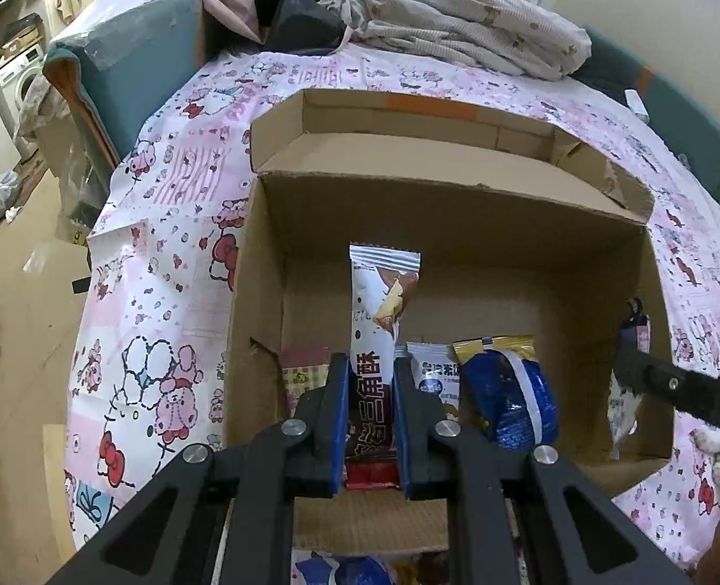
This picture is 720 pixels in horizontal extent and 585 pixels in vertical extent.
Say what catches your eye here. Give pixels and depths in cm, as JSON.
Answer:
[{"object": "long white-and-brown wafer packet", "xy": [381, 315], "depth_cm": 11.3}, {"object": "open brown cardboard box", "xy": [471, 221], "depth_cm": 19.4}, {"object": "pink cartoon-print sheet", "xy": [167, 241], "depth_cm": 28.3}, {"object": "white-and-blue pouch", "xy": [431, 373], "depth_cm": 21.5}, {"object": "gold seal", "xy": [495, 344], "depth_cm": 22.4}]

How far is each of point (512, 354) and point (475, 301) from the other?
0.058 m

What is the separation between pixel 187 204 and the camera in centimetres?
32.4

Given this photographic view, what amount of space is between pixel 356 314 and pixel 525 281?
8.18 inches

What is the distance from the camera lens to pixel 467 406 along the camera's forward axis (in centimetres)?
21.8

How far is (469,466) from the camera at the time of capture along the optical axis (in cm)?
6.3

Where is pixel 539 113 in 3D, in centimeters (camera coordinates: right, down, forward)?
(36.1, -36.1, 50.6)

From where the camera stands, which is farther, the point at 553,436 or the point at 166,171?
the point at 166,171

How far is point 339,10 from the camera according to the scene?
0.710 meters

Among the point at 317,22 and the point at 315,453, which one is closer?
the point at 315,453

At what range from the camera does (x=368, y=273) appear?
0.390 ft

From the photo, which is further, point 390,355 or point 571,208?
point 571,208

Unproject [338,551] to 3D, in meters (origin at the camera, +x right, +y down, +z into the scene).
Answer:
(-0.010, 0.111, 0.106)

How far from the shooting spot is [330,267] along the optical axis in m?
0.252

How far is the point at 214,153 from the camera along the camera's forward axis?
0.367 metres

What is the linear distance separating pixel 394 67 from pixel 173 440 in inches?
30.22

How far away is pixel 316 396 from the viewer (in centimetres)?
9.5

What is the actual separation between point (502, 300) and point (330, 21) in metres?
0.814
